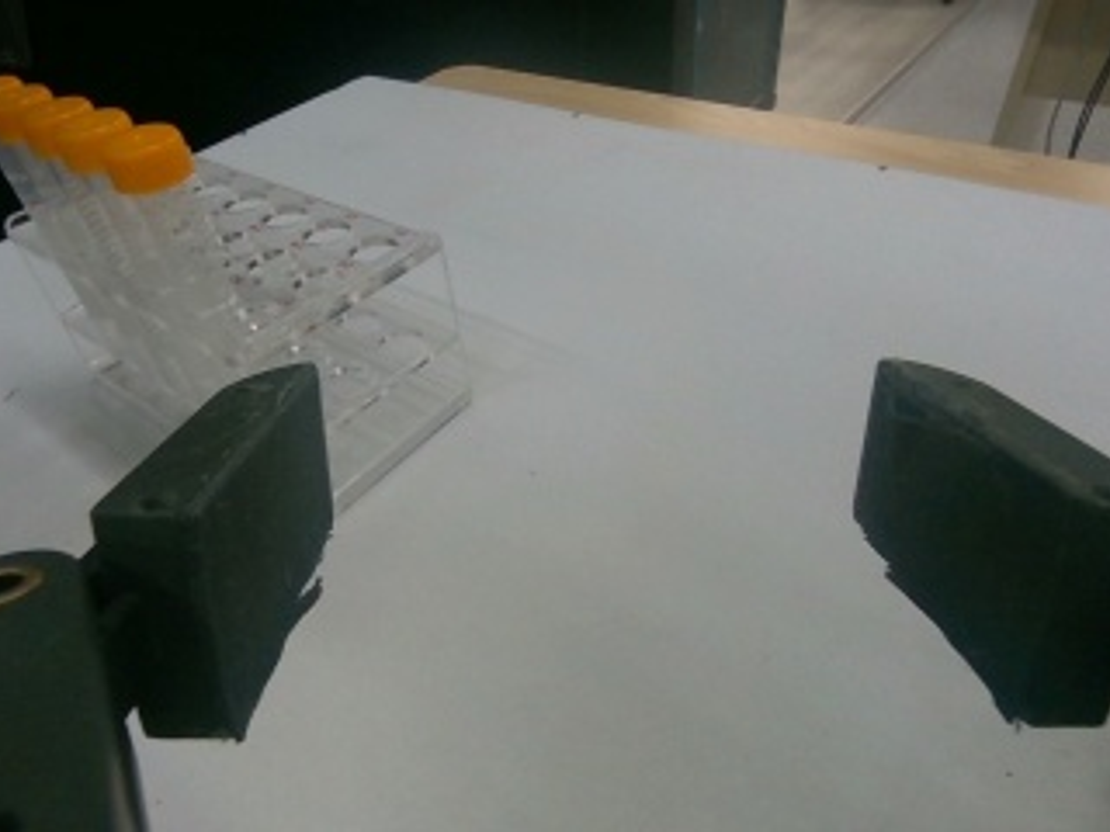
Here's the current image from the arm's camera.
Query: Let's figure out how wide the orange cap near (143, 157) is. I need it in mm. A rough figure will do.
Result: 20 millimeters
